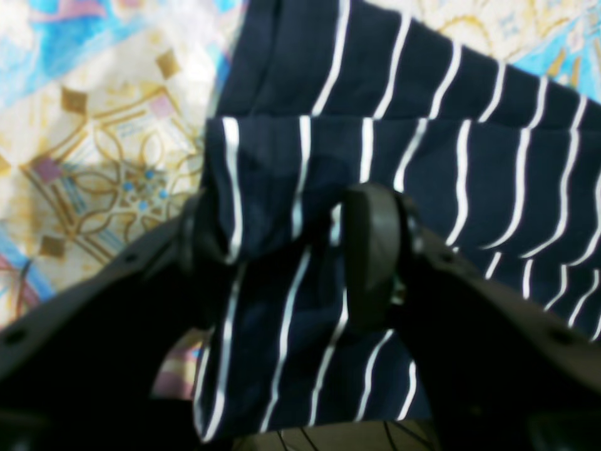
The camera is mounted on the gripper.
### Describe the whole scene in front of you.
A navy fabric item with white stripes lies folded and bunched up on a colourful patterned surface. The blurry black fingers of your gripper reach in from the bottom of the view, close to the fabric.

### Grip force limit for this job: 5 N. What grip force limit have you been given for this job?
5 N

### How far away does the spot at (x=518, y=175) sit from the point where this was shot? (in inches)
6.0 inches.

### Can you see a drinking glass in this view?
No, there is no drinking glass in view.

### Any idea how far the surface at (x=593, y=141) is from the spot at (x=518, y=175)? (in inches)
2.7 inches.

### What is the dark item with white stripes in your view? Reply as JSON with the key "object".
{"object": "folded striped fabric"}

